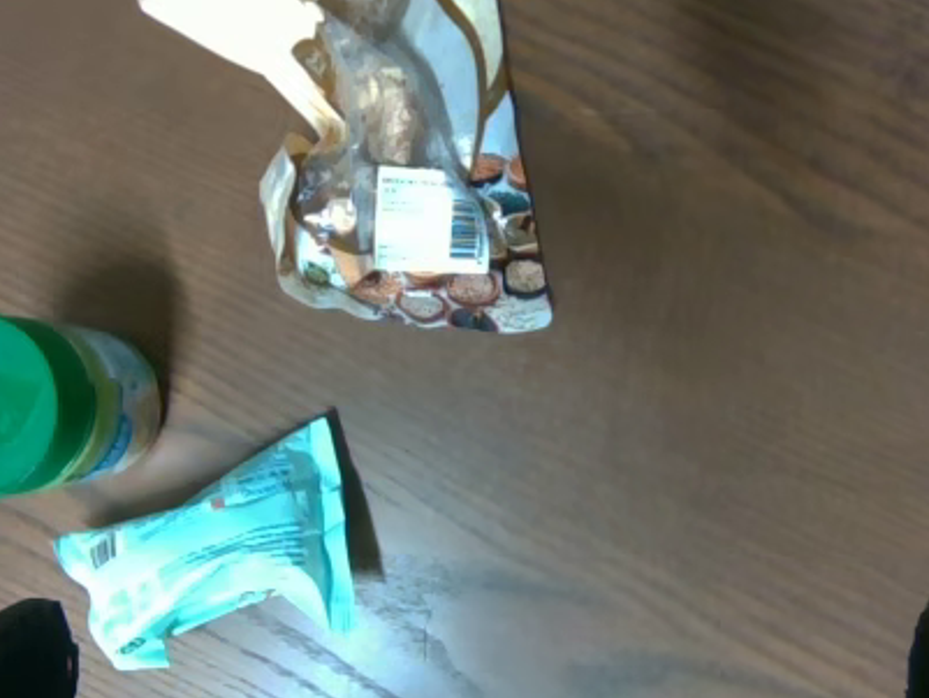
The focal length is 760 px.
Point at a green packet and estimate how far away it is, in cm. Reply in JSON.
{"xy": [184, 564], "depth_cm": 29.0}
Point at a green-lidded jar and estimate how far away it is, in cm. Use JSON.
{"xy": [24, 400], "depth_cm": 25.9}
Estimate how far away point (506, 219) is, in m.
0.320
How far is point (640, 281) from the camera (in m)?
0.321
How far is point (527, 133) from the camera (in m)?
0.328
